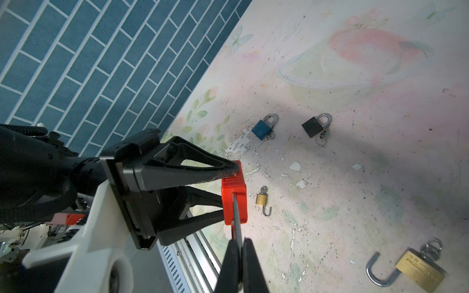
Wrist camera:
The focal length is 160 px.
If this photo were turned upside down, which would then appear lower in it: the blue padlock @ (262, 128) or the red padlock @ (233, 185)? The blue padlock.
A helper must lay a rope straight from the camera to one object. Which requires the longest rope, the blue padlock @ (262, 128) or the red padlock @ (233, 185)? The blue padlock.
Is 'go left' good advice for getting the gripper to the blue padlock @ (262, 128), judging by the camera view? No.
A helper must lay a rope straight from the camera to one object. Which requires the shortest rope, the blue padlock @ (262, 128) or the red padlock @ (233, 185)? The red padlock.
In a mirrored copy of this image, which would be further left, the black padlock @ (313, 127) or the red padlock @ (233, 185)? The black padlock.
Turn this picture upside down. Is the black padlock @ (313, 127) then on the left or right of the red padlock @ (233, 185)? Left.
